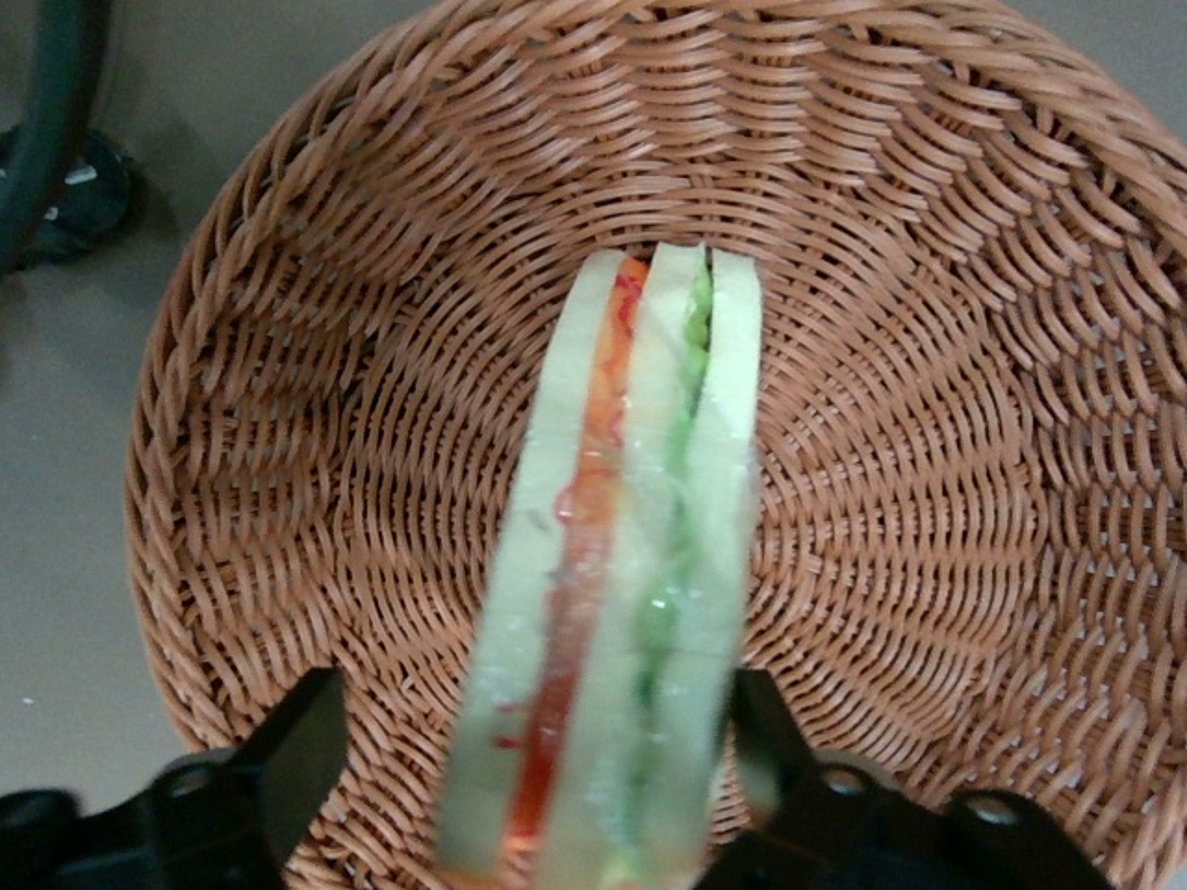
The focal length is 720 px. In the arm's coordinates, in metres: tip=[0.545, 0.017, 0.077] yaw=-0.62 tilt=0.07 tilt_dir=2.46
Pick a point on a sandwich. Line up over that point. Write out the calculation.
Sandwich: pixel (622, 614)
Where the gripper would land: (545, 684)
Error right in the picture ≈ 0.017 m
Error up in the picture ≈ 0.016 m
Picture right, in the arm's axes = (cos(yaw), sin(yaw)) = (cos(-0.62), sin(-0.62)) = (0.814, -0.581)
Picture up, in the arm's axes = (-sin(yaw), cos(yaw)) = (0.581, 0.814)
Move = error right × picture right + error up × picture up = 0.017 × (0.814, -0.581) + 0.016 × (0.581, 0.814) = (0.023, 0.003) m
New position = tip + move = (0.545, 0.017) + (0.023, 0.003) = (0.568, 0.020) m
Distance to move = √(0.023² + 0.003²) = 0.023 m
Lined up already (within 0.02 m)? 0.023 ≥ 0.02, so no
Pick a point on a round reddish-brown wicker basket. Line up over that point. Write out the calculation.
Round reddish-brown wicker basket: pixel (336, 371)
Where the gripper would land: (545, 684)
Error right in the picture ≈ -0.071 m
Error up in the picture ≈ 0.068 m
Picture right, in the arm's axes = (cos(yaw), sin(yaw)) = (cos(-0.62), sin(-0.62)) = (0.814, -0.581)
Picture up, in the arm's axes = (-sin(yaw), cos(yaw)) = (0.581, 0.814)
Move = error right × picture right + error up × picture up = -0.071 × (0.814, -0.581) + 0.068 × (0.581, 0.814) = (-0.018, 0.097) m
New position = tip + move = (0.545, 0.017) + (-0.018, 0.097) = (0.527, 0.114) m
Distance to move = √((-0.018)² + 0.097²) = 0.099 m
Lined up already (within 0.02 m)? 0.099 ≥ 0.02, so no
